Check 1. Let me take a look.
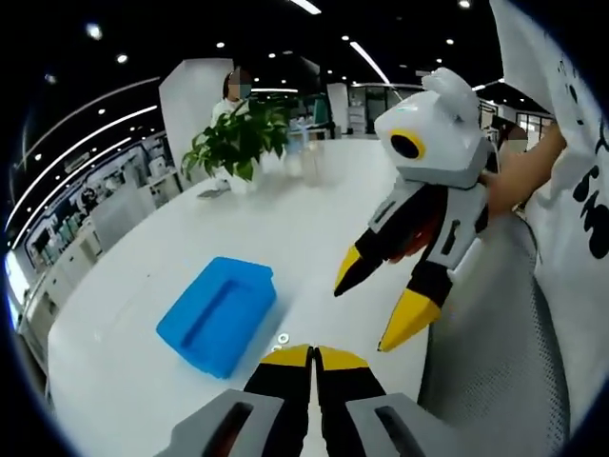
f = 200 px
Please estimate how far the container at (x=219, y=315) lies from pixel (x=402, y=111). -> Around 33.8 centimetres.
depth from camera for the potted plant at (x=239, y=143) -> Around 48.4 centimetres.
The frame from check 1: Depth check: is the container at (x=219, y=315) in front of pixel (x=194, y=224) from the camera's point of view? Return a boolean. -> True
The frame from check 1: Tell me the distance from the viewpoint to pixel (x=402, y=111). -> Around 10.1 centimetres.
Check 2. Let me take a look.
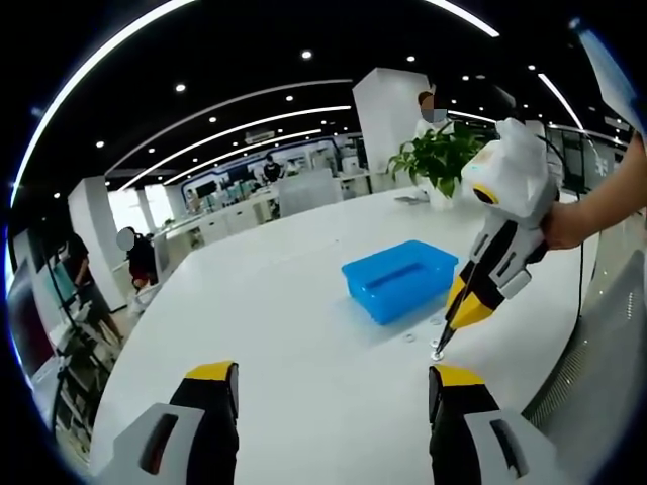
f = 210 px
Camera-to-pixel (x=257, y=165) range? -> Around 447.3 centimetres.
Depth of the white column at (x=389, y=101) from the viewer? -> Around 222.6 centimetres.
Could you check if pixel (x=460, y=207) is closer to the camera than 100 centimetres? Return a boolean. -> True
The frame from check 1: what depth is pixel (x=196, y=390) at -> Around 18.0 centimetres.
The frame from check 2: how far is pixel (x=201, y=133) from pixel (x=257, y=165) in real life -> Around 161.2 centimetres.
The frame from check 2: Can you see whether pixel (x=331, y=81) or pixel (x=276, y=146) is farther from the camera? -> Pixel (x=276, y=146).
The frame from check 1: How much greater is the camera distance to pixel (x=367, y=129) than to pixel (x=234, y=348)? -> Around 479.6 centimetres.
